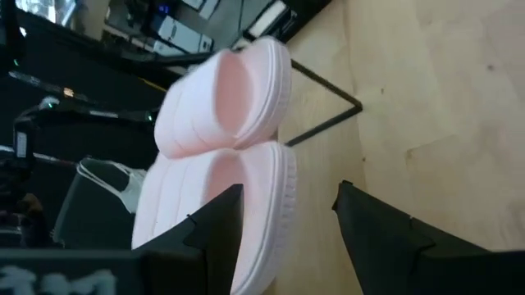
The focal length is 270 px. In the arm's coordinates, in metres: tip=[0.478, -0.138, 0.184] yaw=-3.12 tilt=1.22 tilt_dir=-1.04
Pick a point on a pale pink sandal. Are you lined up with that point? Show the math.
Pale pink sandal: pixel (223, 110)
Spot straight below the gripper: (471, 256)
Gap right in the image: about -0.062 m
Gap up in the image: about 0.091 m
Image right, in the arm's axes = (cos(yaw), sin(yaw)) = (cos(-3.12), sin(-3.12)) = (-1.000, -0.022)
Image up, in the arm's axes = (-sin(yaw), cos(yaw)) = (0.022, -1.000)
Move = gap right * image right + gap up * image up = -0.062 * (-1.000, -0.022) + 0.091 * (0.022, -1.000) = (0.064, -0.090) m
New position = tip + move = (0.478, -0.138) + (0.064, -0.090) = (0.542, -0.228) m
Distance to move = sqrt(0.064^2 + (-0.090)^2) = 0.110 m
Lined up (within 0.02 m)? 0.110 >= 0.02, so no
